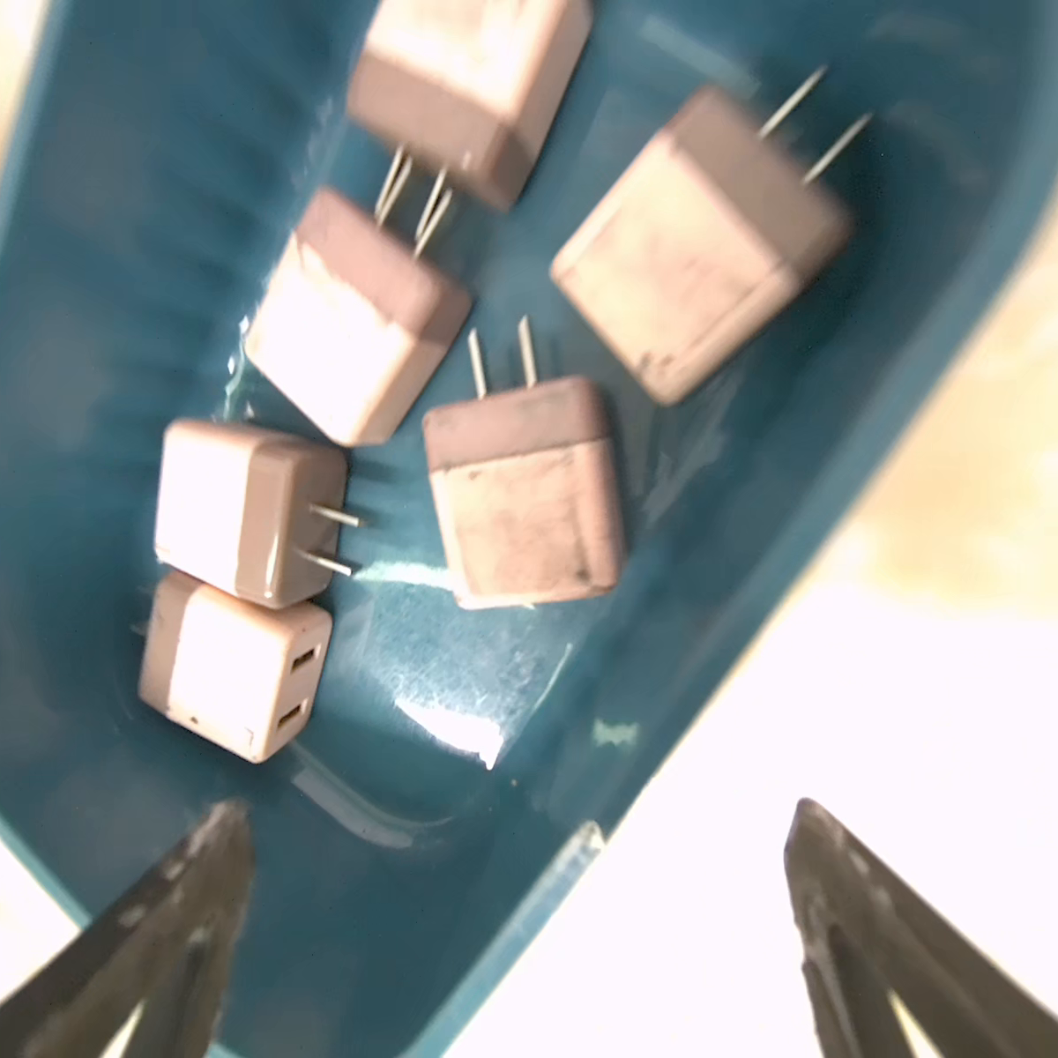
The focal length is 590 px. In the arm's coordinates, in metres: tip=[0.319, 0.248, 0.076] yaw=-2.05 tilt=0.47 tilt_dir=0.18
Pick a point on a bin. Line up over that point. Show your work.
Bin: at (55, 458)
Going straight down, the gripper lands at: (594, 710)
Error right in the image ~ -0.143 m
Error up in the image ~ 0.058 m
Image right, in the arm's axes = (cos(yaw), sin(yaw)) = (cos(-2.05), sin(-2.05)) = (-0.461, -0.887)
Image up, in the arm's axes = (-sin(yaw), cos(yaw)) = (0.887, -0.461)
Move = error right * image right + error up * image up = -0.143 * (-0.461, -0.887) + 0.058 * (0.887, -0.461) = (0.117, 0.100) m
Target = tip + move = (0.319, 0.248) + (0.117, 0.100) = (0.436, 0.348) m
Length of the move = sqrt(0.117**2 + 0.100**2) = 0.154 m
Lined up to begin with (within 0.02 m)? 0.154 >= 0.02, so no
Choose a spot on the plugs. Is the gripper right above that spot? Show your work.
Plugs: at (525, 502)
Going straight down, the gripper lands at: (594, 710)
Error right in the image ~ -0.014 m
Error up in the image ~ 0.049 m
Image right, in the arm's axes = (cos(yaw), sin(yaw)) = (cos(-2.05), sin(-2.05)) = (-0.461, -0.887)
Image up, in the arm's axes = (-sin(yaw), cos(yaw)) = (0.887, -0.461)
Move = error right * image right + error up * image up = -0.014 * (-0.461, -0.887) + 0.049 * (0.887, -0.461) = (0.050, -0.010) m
Target = tip + move = (0.319, 0.248) + (0.050, -0.010) = (0.369, 0.238) m
Length of the move = sqrt(0.050**2 + (-0.010)**2) = 0.051 m
Lined up (within 0.02 m)? 0.051 >= 0.02, so no
